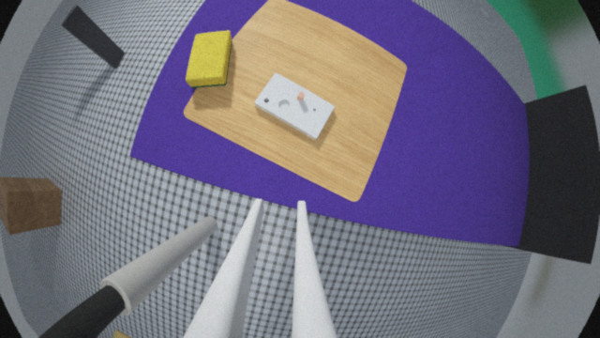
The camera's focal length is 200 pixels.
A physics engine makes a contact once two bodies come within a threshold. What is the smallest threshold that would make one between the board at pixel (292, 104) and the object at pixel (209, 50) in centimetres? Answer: 6
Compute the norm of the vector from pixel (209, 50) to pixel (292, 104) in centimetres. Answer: 17
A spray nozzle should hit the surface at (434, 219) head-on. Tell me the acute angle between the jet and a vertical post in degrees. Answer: 0
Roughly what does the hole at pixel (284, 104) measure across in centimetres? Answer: 2
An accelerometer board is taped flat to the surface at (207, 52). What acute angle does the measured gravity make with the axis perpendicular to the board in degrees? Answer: 0
